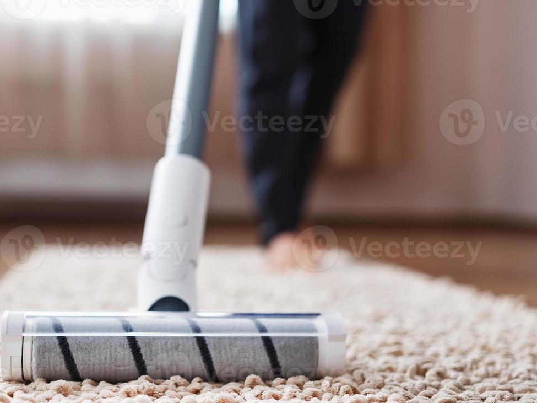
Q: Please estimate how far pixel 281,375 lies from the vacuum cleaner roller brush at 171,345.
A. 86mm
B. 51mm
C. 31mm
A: A.
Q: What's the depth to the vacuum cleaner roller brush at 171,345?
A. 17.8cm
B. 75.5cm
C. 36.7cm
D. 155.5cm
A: B.
